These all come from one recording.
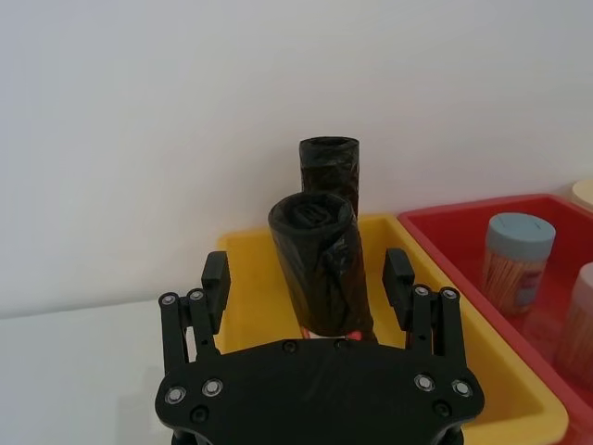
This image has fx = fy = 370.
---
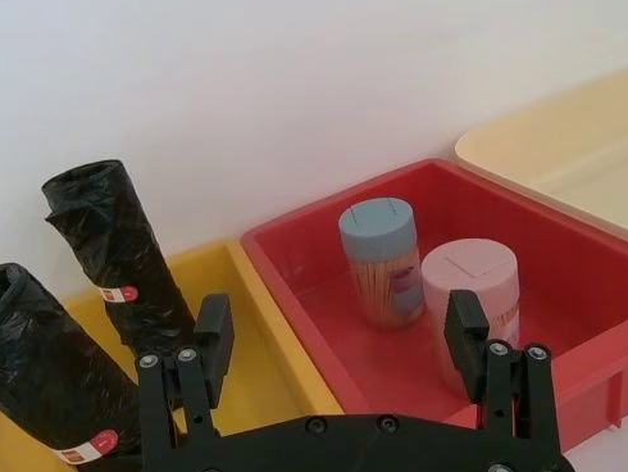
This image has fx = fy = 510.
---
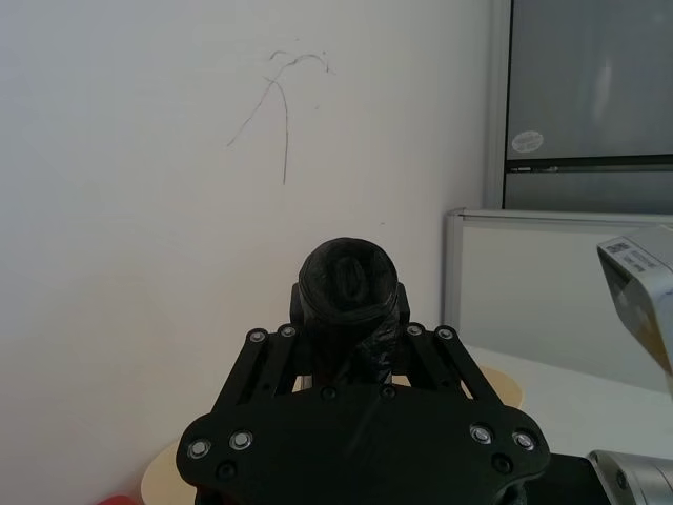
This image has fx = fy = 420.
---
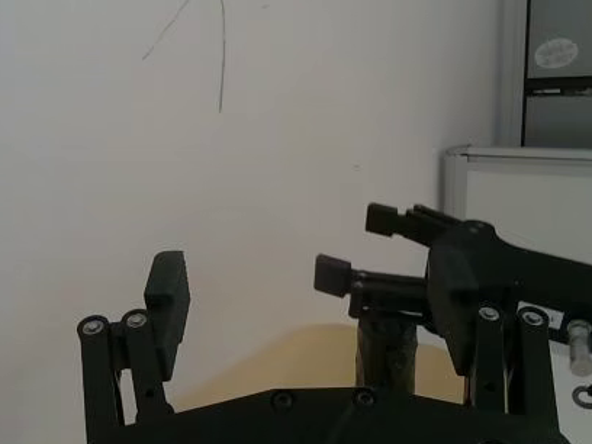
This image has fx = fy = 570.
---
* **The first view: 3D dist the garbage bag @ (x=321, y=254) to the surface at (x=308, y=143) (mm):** 140
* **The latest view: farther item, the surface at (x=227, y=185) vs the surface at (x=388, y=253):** surface at (x=388, y=253)
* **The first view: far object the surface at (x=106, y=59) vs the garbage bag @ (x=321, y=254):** surface at (x=106, y=59)
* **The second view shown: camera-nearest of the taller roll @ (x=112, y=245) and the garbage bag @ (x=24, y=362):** garbage bag
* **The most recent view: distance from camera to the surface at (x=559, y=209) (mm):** 782
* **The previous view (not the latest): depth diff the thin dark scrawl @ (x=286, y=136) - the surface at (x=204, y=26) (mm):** 96
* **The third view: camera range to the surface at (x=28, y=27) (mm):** 264
